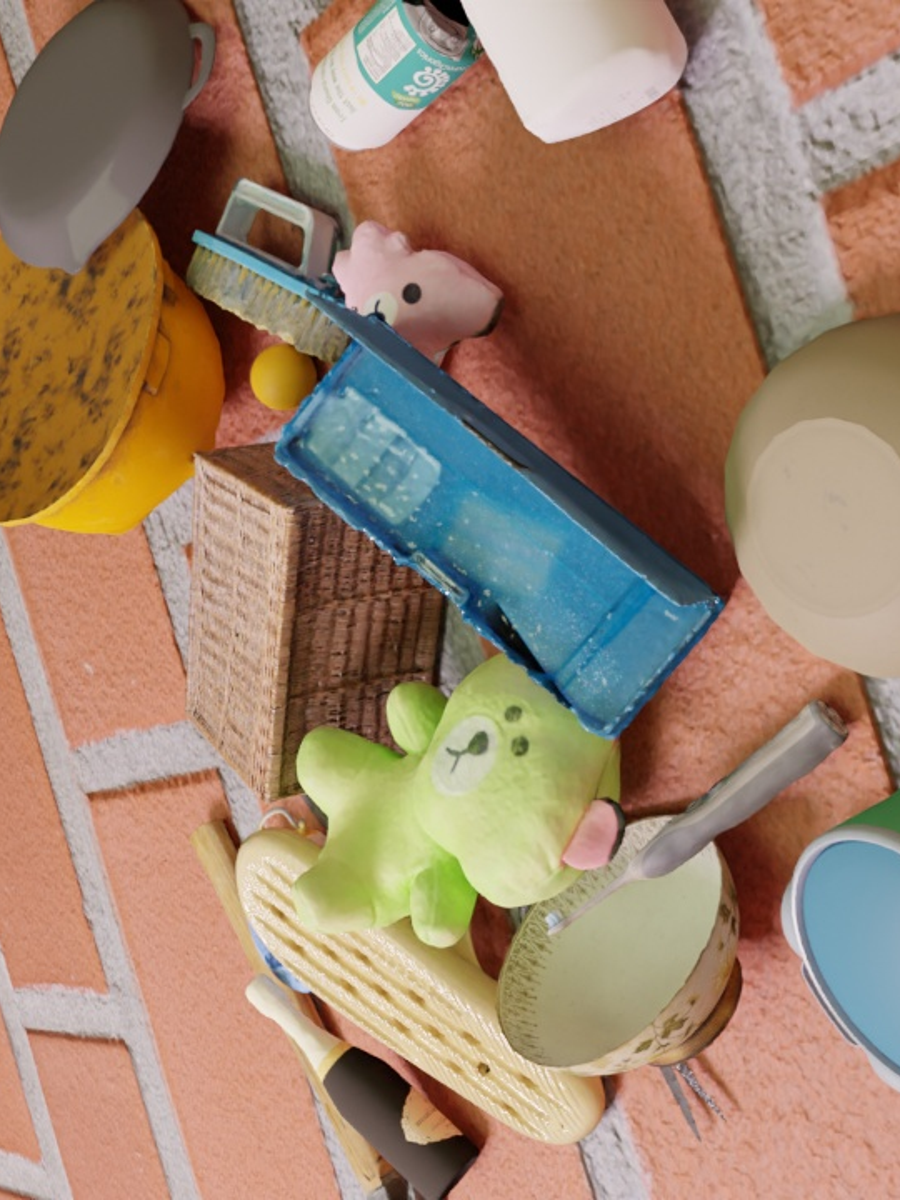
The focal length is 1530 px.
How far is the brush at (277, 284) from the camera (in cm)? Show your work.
Edges: (192, 254), (348, 339)
Real span parallel to the image plane ≈ 10.4 cm
Span in pixels = √((348 − 192)² + (339 − 254)²) = 178 px
Distance = focal length × real span / span in pixels = 1530 × 10.4 / 178 = 89.4 cm
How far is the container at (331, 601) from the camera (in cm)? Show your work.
Edges: (272, 444), (272, 800)
Real span parallel to the image plane ≈ 21.0 cm
Span in pixels = 800 − 444 = 356 px
Distance = focal length × real span / span in pixels = 1530 × 21.0 / 356 = 90.3 cm
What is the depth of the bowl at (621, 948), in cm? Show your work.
Edges: (631, 824), (631, 1071)
Real span parallel to the image plane ≈ 12.2 cm
Span in pixels = 1071 − 824 = 247 px
Distance = focal length × real span / span in pixels = 1530 × 12.2 / 247 = 75.6 cm
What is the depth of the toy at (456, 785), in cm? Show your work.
Edges: (297, 779), (620, 779)
Real span parallel to the image plane ≈ 17.1 cm
Span in pixels = 620 − 297 = 323 px
Distance = focal length × real span / span in pixels = 1530 × 17.1 / 323 = 81.0 cm
